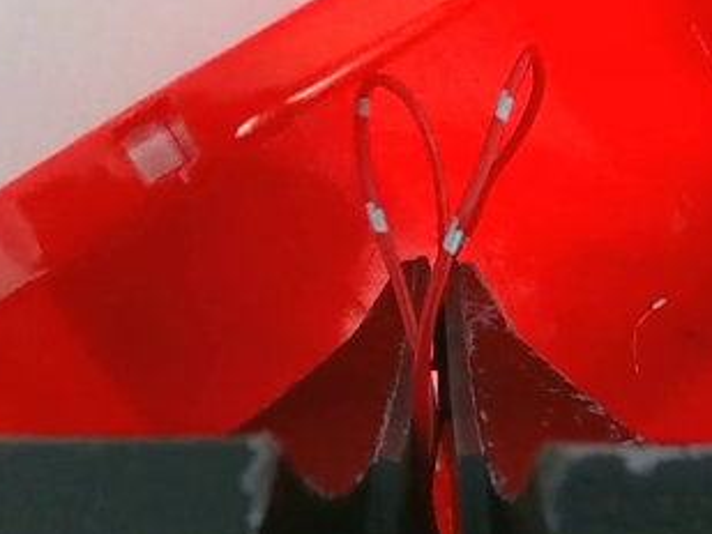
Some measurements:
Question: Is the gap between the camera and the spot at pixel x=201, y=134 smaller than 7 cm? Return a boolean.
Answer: false

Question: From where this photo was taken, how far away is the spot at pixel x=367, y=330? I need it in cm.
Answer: 11.2 cm

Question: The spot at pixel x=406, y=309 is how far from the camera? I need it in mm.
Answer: 121 mm

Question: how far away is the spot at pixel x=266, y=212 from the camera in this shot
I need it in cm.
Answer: 17.8 cm

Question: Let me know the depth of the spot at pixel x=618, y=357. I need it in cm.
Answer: 19.4 cm

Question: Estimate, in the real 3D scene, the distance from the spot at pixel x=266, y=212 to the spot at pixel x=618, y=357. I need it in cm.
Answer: 8.2 cm

